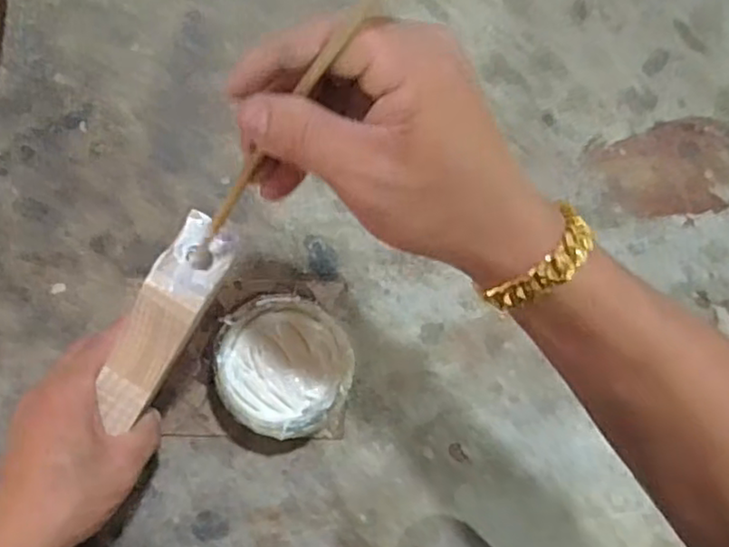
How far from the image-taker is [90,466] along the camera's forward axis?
317mm

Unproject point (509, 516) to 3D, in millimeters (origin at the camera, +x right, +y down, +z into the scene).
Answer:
(95, 164, 469)

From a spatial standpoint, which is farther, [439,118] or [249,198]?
[249,198]

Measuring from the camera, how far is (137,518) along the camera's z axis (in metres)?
0.424

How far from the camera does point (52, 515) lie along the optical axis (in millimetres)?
301

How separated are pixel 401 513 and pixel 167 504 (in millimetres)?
156

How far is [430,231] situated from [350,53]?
0.218ft

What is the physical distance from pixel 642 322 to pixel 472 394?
22.3 cm

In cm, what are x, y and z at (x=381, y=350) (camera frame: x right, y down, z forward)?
(0.9, 5.1, 45.6)

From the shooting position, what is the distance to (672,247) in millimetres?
495

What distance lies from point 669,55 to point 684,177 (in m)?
0.084

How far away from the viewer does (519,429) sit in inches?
18.46

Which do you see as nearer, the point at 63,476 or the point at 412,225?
the point at 412,225

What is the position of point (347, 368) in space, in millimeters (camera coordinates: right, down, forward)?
(-12, 56, 401)

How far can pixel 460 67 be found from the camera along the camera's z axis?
233 mm

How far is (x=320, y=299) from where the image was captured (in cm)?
44.4

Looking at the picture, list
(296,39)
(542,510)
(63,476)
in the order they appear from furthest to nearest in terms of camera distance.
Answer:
(542,510) → (63,476) → (296,39)

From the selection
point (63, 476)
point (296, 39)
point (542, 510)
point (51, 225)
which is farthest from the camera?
point (542, 510)

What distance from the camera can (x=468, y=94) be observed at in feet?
0.769

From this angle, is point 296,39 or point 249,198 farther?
point 249,198

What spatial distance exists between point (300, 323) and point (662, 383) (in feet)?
0.707

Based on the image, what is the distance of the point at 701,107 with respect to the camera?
501 millimetres

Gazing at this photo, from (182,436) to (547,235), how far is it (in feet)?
0.927
